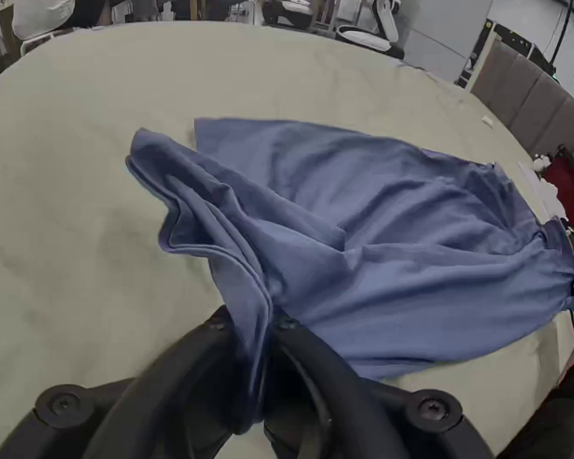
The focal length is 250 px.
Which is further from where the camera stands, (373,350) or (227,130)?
(227,130)

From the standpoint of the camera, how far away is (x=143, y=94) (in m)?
0.30

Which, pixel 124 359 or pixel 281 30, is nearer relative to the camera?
pixel 124 359

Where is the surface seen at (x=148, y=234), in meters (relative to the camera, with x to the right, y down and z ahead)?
(-0.116, 0.006, 0.187)

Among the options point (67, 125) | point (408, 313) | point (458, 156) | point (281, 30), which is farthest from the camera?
point (281, 30)

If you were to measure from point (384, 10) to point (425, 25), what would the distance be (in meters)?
0.83

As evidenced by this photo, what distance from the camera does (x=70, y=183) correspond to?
18.8 cm

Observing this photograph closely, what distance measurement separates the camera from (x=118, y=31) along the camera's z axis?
0.49 m

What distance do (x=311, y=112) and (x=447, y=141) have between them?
318 mm

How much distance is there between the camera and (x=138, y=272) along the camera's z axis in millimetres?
168

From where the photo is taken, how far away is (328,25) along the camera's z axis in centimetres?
282.3

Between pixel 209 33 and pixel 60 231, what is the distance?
67.5cm

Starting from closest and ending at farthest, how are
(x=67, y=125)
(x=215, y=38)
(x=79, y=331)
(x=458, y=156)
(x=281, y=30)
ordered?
(x=79, y=331)
(x=67, y=125)
(x=458, y=156)
(x=215, y=38)
(x=281, y=30)

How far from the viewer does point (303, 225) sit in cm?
19.2

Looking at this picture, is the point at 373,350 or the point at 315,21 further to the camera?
the point at 315,21

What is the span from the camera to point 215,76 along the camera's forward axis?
363 mm

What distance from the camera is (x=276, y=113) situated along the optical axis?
1.071ft

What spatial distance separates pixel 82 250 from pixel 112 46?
2.023 feet

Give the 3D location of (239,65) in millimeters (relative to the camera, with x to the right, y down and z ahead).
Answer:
(-84, -323, 409)

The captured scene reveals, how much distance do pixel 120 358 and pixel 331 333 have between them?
5.86 inches

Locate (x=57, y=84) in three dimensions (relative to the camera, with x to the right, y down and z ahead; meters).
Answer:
(-0.448, -0.284, 0.281)

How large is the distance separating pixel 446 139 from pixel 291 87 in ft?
1.12

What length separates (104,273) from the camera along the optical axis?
159mm
